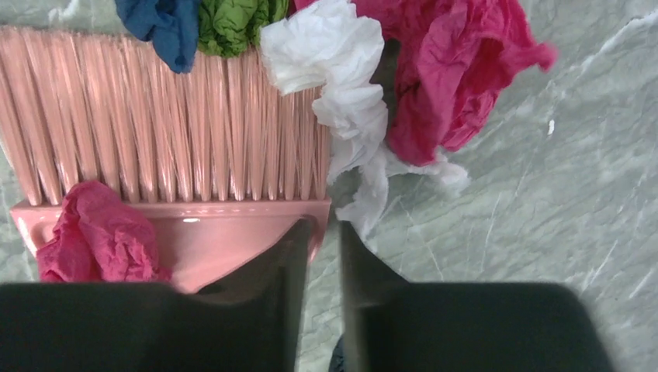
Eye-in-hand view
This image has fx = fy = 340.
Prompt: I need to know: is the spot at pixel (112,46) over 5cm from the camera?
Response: Yes.

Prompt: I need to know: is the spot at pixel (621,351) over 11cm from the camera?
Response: Yes.

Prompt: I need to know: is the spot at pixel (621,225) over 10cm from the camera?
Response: Yes.

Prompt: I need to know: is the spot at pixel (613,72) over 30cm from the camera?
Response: No.

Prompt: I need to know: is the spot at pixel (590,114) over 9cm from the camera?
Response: Yes.

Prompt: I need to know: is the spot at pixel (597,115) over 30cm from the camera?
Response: No.

